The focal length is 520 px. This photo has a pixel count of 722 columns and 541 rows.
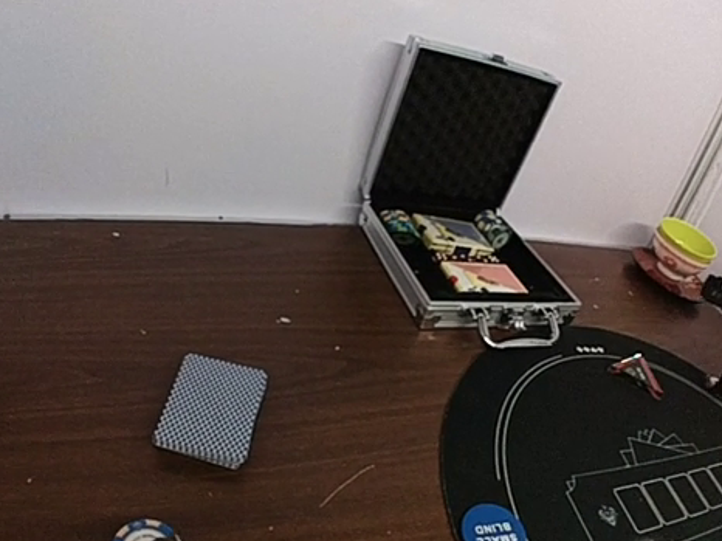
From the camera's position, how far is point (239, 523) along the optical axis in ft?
0.955

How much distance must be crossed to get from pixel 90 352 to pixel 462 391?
313 mm

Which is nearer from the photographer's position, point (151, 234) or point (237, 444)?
point (237, 444)

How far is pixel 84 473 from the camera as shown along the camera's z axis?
0.287 meters

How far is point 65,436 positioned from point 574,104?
2.363 feet

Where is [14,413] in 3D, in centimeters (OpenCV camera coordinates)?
(-24.8, 9.6, 30.7)

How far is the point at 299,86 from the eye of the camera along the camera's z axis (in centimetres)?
55.9

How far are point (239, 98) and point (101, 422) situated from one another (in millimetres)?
369

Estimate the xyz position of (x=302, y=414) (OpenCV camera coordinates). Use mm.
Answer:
(-44, 108, 380)

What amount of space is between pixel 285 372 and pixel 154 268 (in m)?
0.179

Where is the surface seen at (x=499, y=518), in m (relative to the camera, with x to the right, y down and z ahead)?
(0.096, 0.173, 0.327)

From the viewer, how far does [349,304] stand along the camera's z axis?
1.669ft

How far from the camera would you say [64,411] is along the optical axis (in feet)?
1.057

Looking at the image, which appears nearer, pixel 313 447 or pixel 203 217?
pixel 313 447

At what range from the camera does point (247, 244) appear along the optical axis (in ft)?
1.835

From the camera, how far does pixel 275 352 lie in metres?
0.428

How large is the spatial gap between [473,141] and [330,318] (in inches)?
11.81

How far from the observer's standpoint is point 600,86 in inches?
26.50

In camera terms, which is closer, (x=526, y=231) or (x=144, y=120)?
(x=144, y=120)

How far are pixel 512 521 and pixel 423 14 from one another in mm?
524

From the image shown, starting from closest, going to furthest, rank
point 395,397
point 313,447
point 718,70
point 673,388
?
point 313,447
point 395,397
point 673,388
point 718,70

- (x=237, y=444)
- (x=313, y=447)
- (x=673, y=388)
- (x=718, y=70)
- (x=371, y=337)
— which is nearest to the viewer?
(x=237, y=444)

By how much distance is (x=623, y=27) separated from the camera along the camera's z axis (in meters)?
0.623
